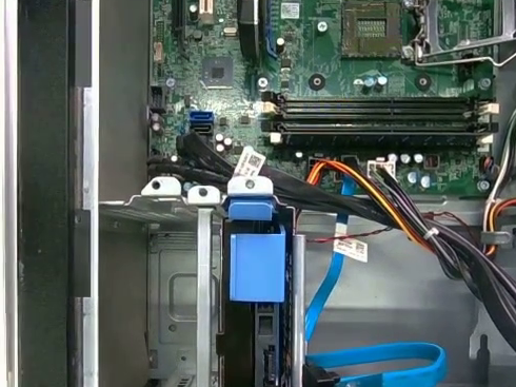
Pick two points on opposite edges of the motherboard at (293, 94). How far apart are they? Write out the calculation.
Real size ≈ 24.3 cm
Edge pixels: (151, 94), (493, 94)
Size in pixels = 493 - 151 = 342 px
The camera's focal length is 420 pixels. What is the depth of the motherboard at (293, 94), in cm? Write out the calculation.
Depth = focal length * real size / size in pixels = 420 * 24.3 / 342 = 29.8 cm
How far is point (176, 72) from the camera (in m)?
0.301
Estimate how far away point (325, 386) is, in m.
0.161
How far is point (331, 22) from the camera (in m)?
0.298
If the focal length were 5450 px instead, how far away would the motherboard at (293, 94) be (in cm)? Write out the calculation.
Depth = focal length * real size / size in pixels = 5450 * 24.3 / 342 = 387.2 cm
